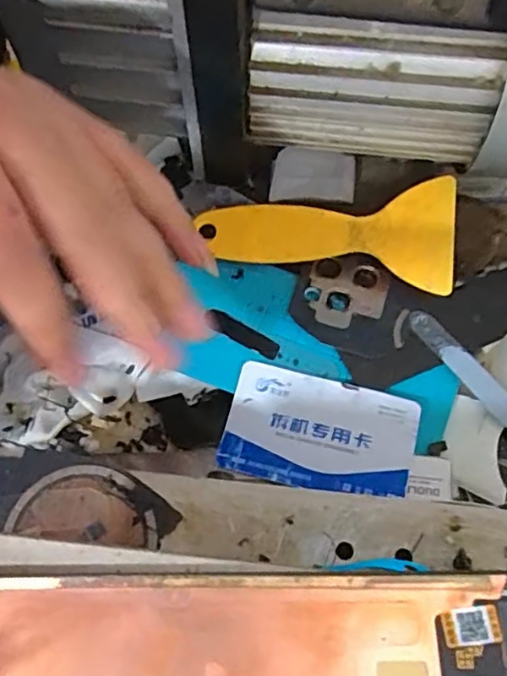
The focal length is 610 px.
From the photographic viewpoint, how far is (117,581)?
150mm

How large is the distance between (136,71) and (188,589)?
221mm

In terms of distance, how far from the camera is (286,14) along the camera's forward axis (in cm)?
24.7

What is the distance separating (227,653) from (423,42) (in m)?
0.234

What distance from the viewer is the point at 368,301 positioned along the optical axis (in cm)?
31.2

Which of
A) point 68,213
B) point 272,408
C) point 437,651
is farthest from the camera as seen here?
point 272,408

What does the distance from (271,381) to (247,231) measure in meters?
0.080

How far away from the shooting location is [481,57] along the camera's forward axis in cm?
25.2

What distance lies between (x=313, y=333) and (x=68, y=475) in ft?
0.455

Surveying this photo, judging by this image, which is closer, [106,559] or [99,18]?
[106,559]

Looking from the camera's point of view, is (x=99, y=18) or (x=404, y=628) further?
(x=99, y=18)

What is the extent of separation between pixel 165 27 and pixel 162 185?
0.227ft

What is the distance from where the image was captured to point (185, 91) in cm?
27.5

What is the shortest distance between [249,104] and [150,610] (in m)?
0.217

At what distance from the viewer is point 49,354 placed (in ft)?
0.644

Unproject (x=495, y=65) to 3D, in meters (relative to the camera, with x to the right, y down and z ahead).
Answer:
(0.098, -0.111, 0.254)

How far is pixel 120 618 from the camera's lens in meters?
0.148

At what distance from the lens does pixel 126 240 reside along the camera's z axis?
20.4 cm

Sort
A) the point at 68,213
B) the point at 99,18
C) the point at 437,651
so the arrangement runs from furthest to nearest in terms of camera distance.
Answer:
1. the point at 99,18
2. the point at 68,213
3. the point at 437,651

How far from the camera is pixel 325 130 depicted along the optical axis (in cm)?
29.0

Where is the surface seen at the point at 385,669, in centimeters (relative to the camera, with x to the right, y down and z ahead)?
(3.1, 7.8, 14.3)

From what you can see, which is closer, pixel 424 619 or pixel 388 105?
pixel 424 619

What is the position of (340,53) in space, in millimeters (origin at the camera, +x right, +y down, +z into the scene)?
(36, -118, 258)
